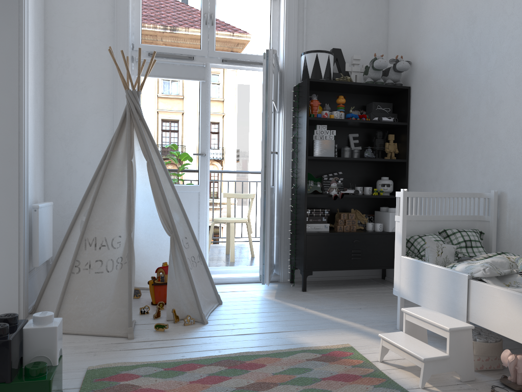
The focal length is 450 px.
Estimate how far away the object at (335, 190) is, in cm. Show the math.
Opposite edges: (334, 177), (341, 198)
Actual span ≈ 17.7 cm
Span in pixels = √((341 − 334)² + (198 − 177)²) = 22 px
Depth = focal length × actual span ÷ span in pixels = 450 × 17.7 ÷ 22 = 362.0 cm
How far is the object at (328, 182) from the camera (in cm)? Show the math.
Opposite edges: (320, 182), (343, 182)
Actual span ≈ 19.3 cm
Span in pixels = 343 − 320 = 23 px
Depth = focal length × actual span ÷ span in pixels = 450 × 19.3 ÷ 23 = 377.6 cm
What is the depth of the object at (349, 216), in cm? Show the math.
Opposite edges: (335, 217), (368, 220)
Actual span ≈ 28.8 cm
Span in pixels = √((368 − 335)² + (220 − 217)²) = 33 px
Depth = focal length × actual span ÷ span in pixels = 450 × 28.8 ÷ 33 = 392.7 cm
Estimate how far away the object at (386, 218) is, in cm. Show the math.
Opposite edges: (388, 208), (388, 232)
Actual span ≈ 20.7 cm
Span in pixels = 232 − 208 = 24 px
Depth = focal length × actual span ÷ span in pixels = 450 × 20.7 ÷ 24 = 388.1 cm
